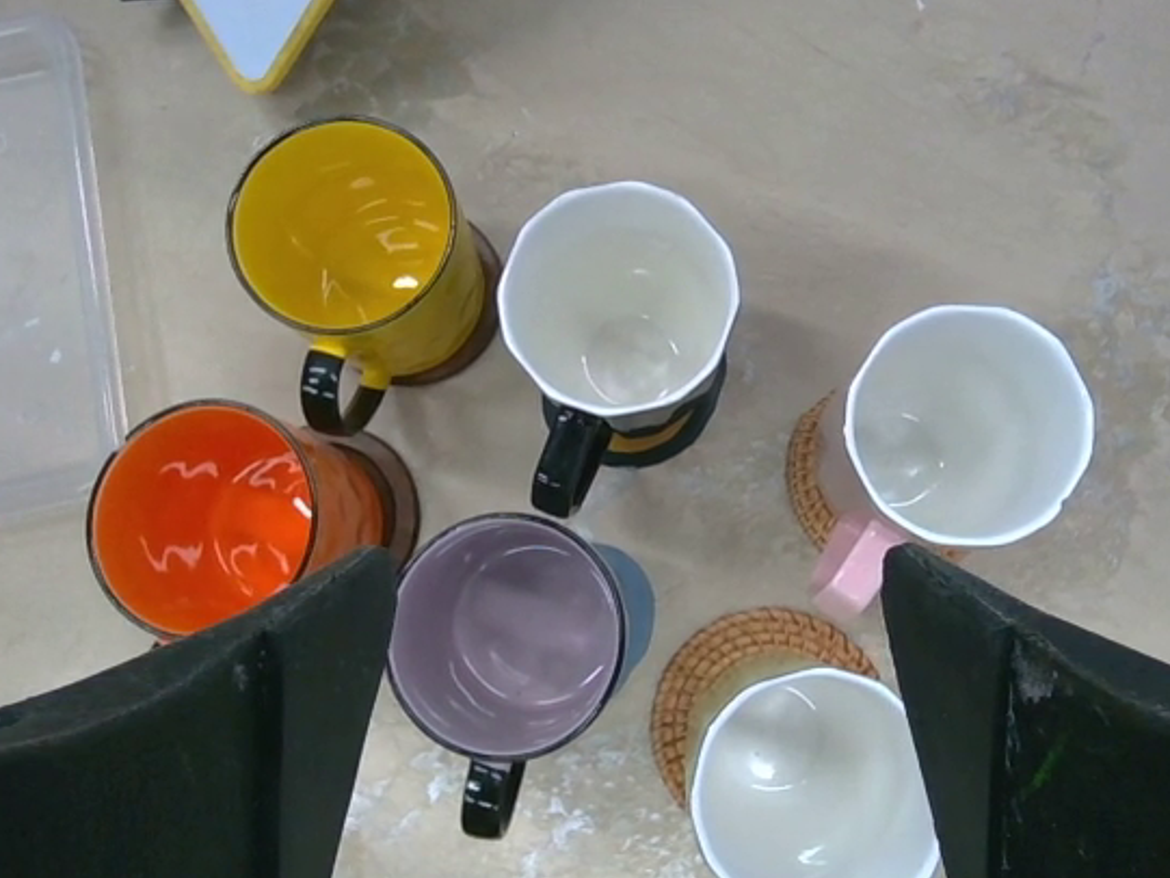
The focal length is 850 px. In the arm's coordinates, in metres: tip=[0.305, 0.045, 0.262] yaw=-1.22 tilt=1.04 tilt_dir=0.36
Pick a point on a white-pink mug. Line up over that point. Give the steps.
White-pink mug: at (959, 435)
Where the gripper would land: (657, 583)
Gap right in the picture ~ 0.130 m
Gap up in the picture ~ 0.060 m
Picture right, in the arm's axes = (cos(yaw), sin(yaw)) = (cos(-1.22), sin(-1.22)) = (0.344, -0.939)
Picture up, in the arm's axes = (-sin(yaw), cos(yaw)) = (0.939, 0.344)
Move = gap right * picture right + gap up * picture up = 0.130 * (0.344, -0.939) + 0.060 * (0.939, 0.344) = (0.101, -0.101) m
New position = tip + move = (0.305, 0.045) + (0.101, -0.101) = (0.406, -0.056) m
Distance to move = sqrt(0.101**2 + (-0.101)**2) = 0.143 m
Lined up to begin with (within 0.02 m)? 0.143 >= 0.02, so no
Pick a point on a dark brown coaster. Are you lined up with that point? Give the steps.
Dark brown coaster: at (719, 654)
Where the gripper would land: (657, 583)
Gap right in the picture ~ 0.028 m
Gap up in the picture ~ -0.032 m
Picture right, in the arm's axes = (cos(yaw), sin(yaw)) = (cos(-1.22), sin(-1.22)) = (0.344, -0.939)
Picture up, in the arm's axes = (-sin(yaw), cos(yaw)) = (0.939, 0.344)
Move = gap right * picture right + gap up * picture up = 0.028 * (0.344, -0.939) + (-0.032) * (0.939, 0.344) = (-0.020, -0.037) m
New position = tip + move = (0.305, 0.045) + (-0.020, -0.037) = (0.285, 0.008) m
Distance to move = sqrt((-0.020)**2 + (-0.037)**2) = 0.042 m
Lined up (within 0.02 m)? 0.042 >= 0.02, so no
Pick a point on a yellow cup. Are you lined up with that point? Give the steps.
Yellow cup: at (349, 232)
Where the gripper would land: (657, 583)
Gap right in the picture ~ -0.142 m
Gap up in the picture ~ 0.163 m
Picture right, in the arm's axes = (cos(yaw), sin(yaw)) = (cos(-1.22), sin(-1.22)) = (0.344, -0.939)
Picture up, in the arm's axes = (-sin(yaw), cos(yaw)) = (0.939, 0.344)
Move = gap right * picture right + gap up * picture up = -0.142 * (0.344, -0.939) + 0.163 * (0.939, 0.344) = (0.104, 0.189) m
New position = tip + move = (0.305, 0.045) + (0.104, 0.189) = (0.409, 0.234) m
Distance to move = sqrt(0.104**2 + 0.189**2) = 0.216 m
Lined up (within 0.02 m)? 0.216 >= 0.02, so no
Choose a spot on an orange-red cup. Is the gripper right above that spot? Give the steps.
Orange-red cup: at (223, 502)
Where the gripper would land: (657, 583)
Gap right in the picture ~ -0.185 m
Gap up in the picture ~ 0.035 m
Picture right, in the arm's axes = (cos(yaw), sin(yaw)) = (cos(-1.22), sin(-1.22)) = (0.344, -0.939)
Picture up, in the arm's axes = (-sin(yaw), cos(yaw)) = (0.939, 0.344)
Move = gap right * picture right + gap up * picture up = -0.185 * (0.344, -0.939) + 0.035 * (0.939, 0.344) = (-0.031, 0.186) m
New position = tip + move = (0.305, 0.045) + (-0.031, 0.186) = (0.274, 0.231) m
Distance to move = sqrt((-0.031)**2 + 0.186**2) = 0.189 m
Lined up (within 0.02 m)? 0.189 >= 0.02, so no
